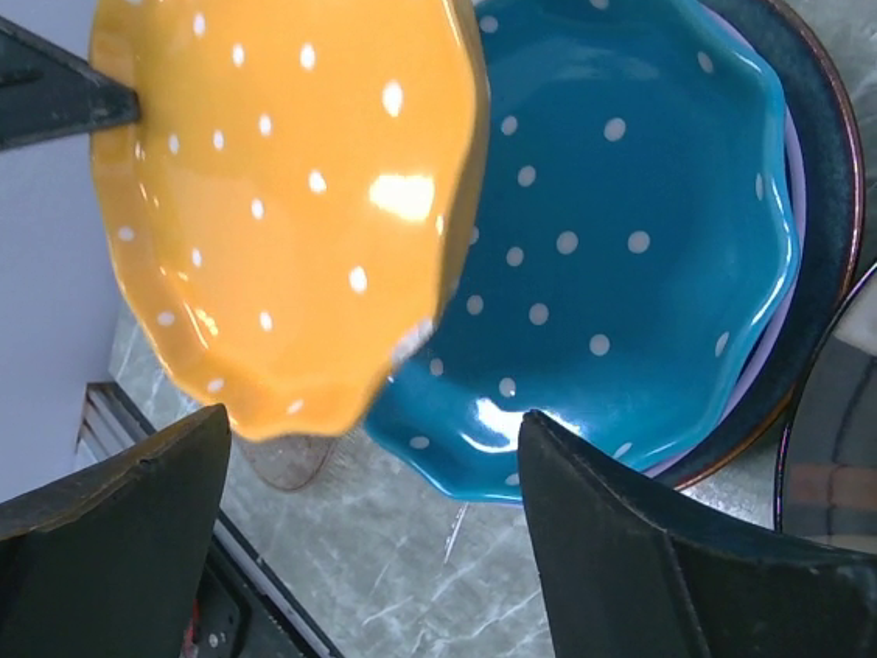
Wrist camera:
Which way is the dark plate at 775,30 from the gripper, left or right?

Pretty sure it's right.

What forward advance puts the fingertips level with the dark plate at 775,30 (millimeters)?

The dark plate at 775,30 is 109 mm ahead.

